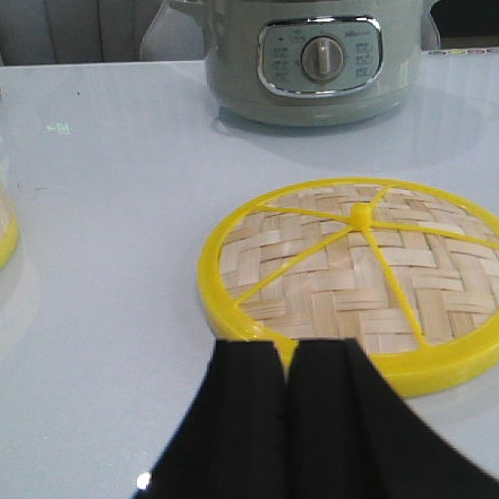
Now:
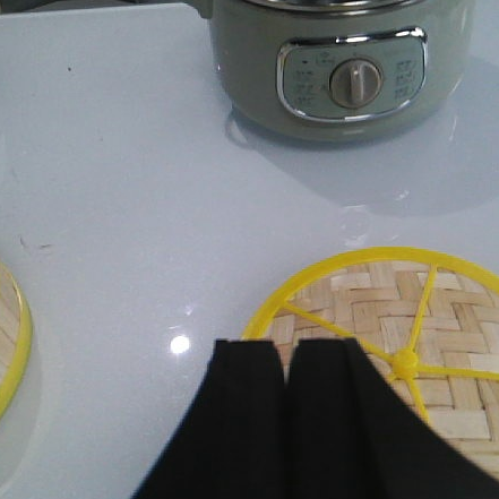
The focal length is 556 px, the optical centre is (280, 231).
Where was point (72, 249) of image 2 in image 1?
[65, 192]
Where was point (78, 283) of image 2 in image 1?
[67, 210]
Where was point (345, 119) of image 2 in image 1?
[315, 94]
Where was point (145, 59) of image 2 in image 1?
[145, 89]
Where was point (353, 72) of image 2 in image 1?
[321, 48]
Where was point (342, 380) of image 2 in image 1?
on the gripper
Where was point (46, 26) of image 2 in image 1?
[62, 72]
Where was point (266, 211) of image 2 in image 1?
[244, 169]
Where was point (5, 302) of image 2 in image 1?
[1, 193]
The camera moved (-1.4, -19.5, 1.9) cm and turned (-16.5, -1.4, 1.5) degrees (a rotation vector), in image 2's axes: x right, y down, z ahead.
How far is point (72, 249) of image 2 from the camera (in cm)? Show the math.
Same point in image 1: (65, 192)
Lens distortion: small
Corrected for the turn = (65, 192) rotated by (16.5, 1.4, -1.5) degrees = (64, 30)
Parallax in y = 30 − 249 = -219 px
Pixels from centre = 30 − 231 = -201 px
Depth = (focal length × move down − pixels from centre × move ahead) ÷ parallax = (556 × (-19.5) − (-201) × 1.9) ÷ (-219) = (-10842 − (-381.9)) ÷ (-219) = -10460.1 ÷ (-219) = 47.8 cm
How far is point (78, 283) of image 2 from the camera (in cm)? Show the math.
Same point in image 1: (67, 210)
Lens distortion: small
Corrected for the turn = (67, 210) rotated by (16.5, 1.4, -1.5) degrees = (69, 50)
Parallax in y = 50 − 283 = -233 px
Pixels from centre = 50 − 231 = -181 px
Depth = (focal length × move down − pixels from centre × move ahead) ÷ parallax = (556 × (-19.5) − (-181) × 1.9) ÷ (-233) = (-10842 − (-343.9)) ÷ (-233) = -10498.1 ÷ (-233) = 45.1 cm
